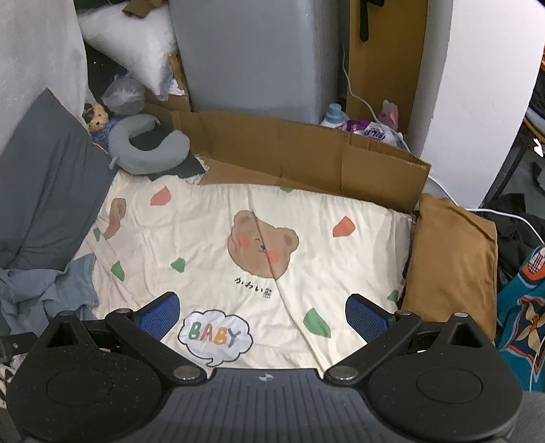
Measure the straight-line distance from the folded tan cloth at column 452, row 255 to point column 404, row 47. 26.5 inches
What distance is the folded tan cloth at column 452, row 255 from the camera at? 20.9 inches
What's the depth to point column 291, row 337? 22.1 inches
